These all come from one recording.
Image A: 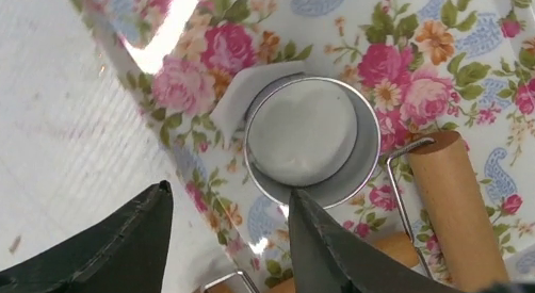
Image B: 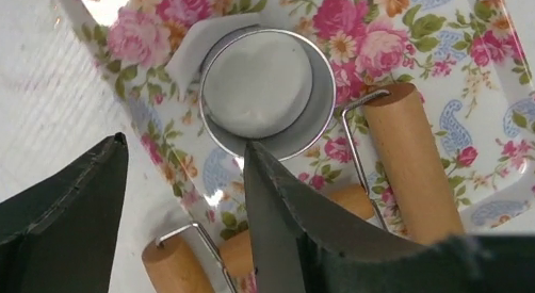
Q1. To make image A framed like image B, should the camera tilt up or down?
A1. down

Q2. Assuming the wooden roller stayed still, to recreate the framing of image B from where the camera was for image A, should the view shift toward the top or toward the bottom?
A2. toward the bottom

